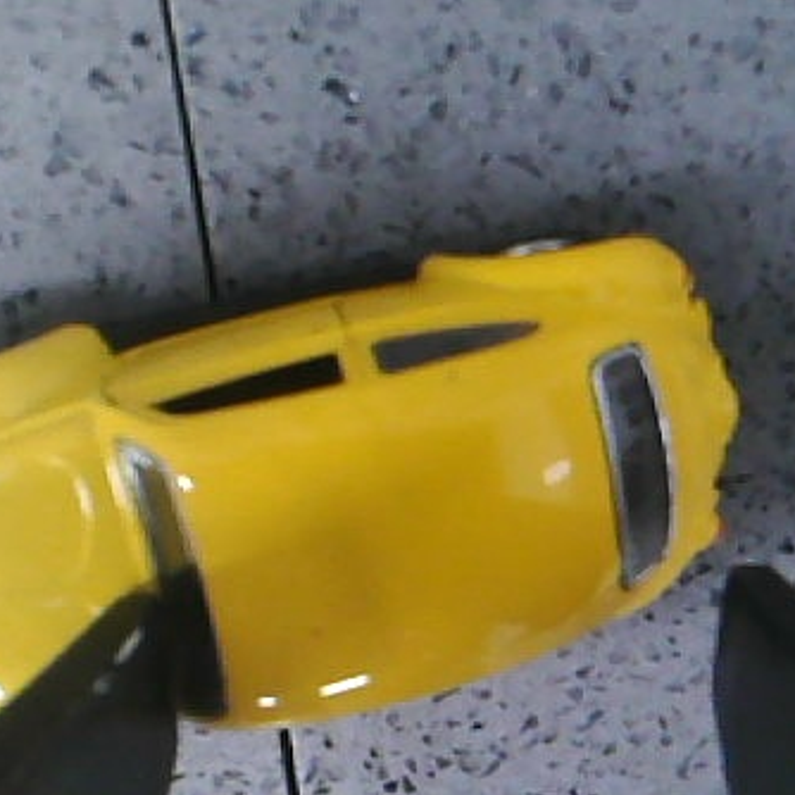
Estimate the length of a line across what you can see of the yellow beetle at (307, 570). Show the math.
Real size ≈ 4.1 cm
Endpoints: (258, 316), (335, 713)
Size in pixels = sqrt((335 - 258)^2 + (713 - 316)^2) = 404 px
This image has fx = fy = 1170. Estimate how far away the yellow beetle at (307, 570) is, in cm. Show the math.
Depth = focal length * real size / size in pixels = 1170 * 4.1 / 404 = 11.9 cm
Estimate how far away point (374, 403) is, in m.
0.115
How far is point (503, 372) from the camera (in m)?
0.117
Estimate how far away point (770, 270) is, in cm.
15.9
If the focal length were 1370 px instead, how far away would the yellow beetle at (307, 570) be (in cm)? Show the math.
Depth = focal length * real size / size in pixels = 1370 * 4.1 / 404 = 13.9 cm
